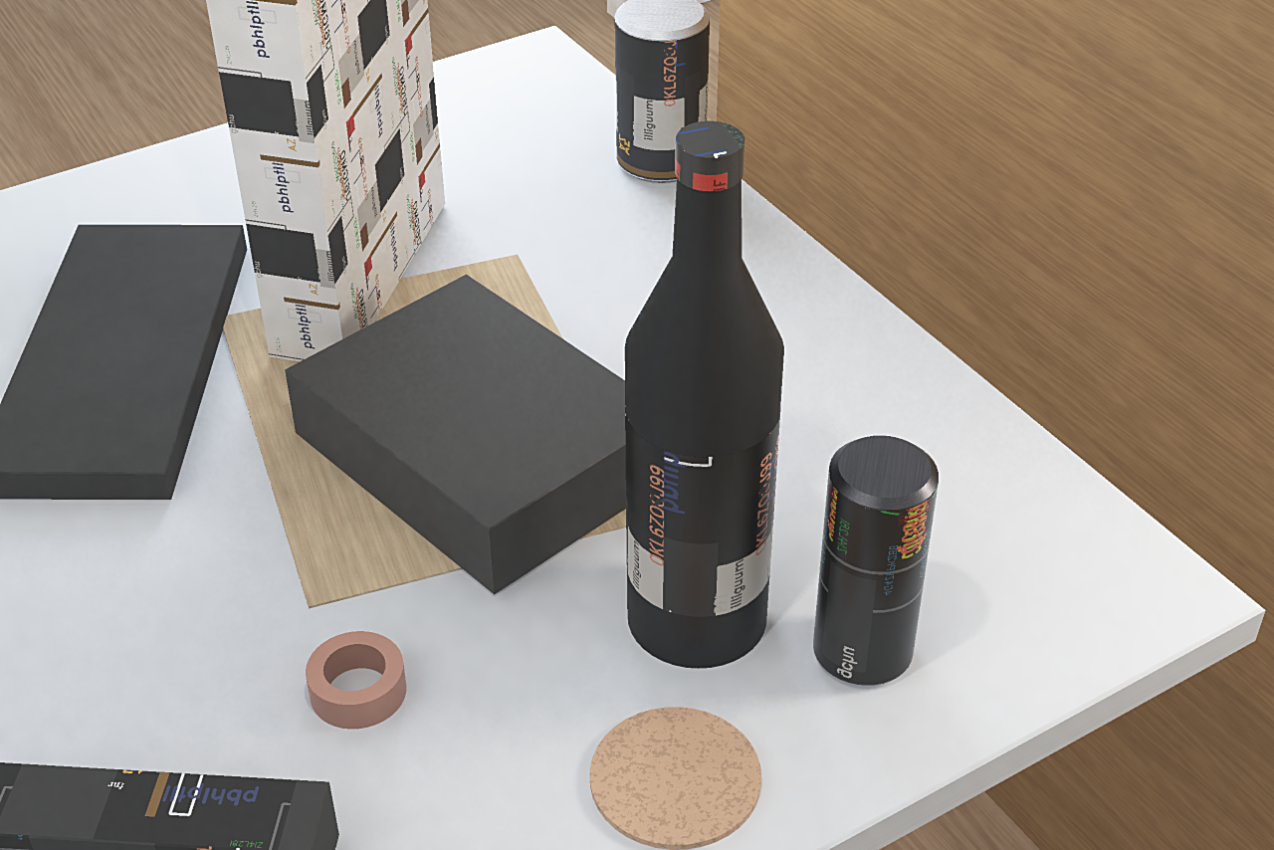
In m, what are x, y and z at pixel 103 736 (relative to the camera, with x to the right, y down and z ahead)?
(-0.272, 0.158, 0.904)

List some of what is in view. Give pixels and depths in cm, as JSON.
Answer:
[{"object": "can", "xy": [658, 82], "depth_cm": 123.0}, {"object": "box", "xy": [471, 428], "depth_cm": 100.4}]

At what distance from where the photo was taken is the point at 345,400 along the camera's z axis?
40.27 inches

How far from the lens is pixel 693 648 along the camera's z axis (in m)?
0.927

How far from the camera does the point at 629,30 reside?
121.6 centimetres

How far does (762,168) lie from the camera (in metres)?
1.603

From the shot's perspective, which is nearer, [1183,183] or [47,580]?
[47,580]

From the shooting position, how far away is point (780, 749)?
2.940ft

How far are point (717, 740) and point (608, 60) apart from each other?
1932 millimetres

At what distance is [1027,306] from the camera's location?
1.339 m

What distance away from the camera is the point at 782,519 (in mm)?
1023

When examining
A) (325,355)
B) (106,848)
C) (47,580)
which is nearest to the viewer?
(106,848)

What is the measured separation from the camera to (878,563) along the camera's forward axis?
2.835 ft

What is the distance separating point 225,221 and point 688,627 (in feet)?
1.723

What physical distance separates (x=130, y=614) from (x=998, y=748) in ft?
1.536

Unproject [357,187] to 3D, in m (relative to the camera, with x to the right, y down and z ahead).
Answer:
(-0.172, -0.146, 1.093)

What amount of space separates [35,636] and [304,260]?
0.273 meters

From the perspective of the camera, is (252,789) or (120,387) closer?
(252,789)
